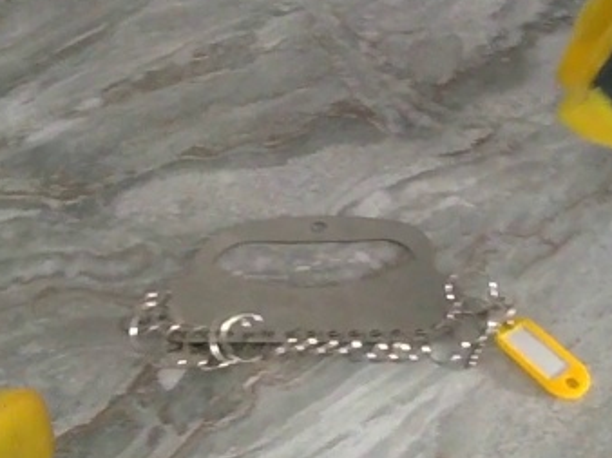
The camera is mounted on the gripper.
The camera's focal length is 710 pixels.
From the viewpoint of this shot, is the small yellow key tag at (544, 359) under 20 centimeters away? no
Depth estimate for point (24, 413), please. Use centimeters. 9.6 centimeters
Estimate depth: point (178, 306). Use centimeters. 36.7 centimeters
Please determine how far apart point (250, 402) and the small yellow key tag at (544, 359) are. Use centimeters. 13.1 centimeters
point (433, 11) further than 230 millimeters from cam yes
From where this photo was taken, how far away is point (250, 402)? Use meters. 0.324 meters
